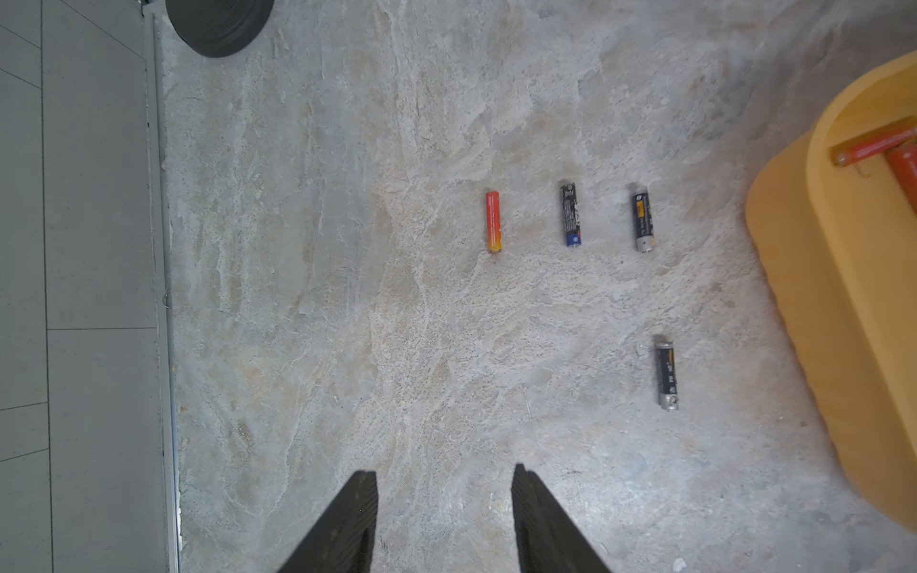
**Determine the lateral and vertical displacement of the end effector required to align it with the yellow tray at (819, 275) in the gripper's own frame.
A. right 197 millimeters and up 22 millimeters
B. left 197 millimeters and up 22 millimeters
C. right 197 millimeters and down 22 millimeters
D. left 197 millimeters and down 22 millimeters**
A

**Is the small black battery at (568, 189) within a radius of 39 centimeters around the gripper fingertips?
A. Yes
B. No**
A

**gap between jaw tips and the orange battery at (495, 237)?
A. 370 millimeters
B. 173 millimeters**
B

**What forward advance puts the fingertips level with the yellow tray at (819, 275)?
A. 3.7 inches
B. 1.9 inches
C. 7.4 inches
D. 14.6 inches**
A

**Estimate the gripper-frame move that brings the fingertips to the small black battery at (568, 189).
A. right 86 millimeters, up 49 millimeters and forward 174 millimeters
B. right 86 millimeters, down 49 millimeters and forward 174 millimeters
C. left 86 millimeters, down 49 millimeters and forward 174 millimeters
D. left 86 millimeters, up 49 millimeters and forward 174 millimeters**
A

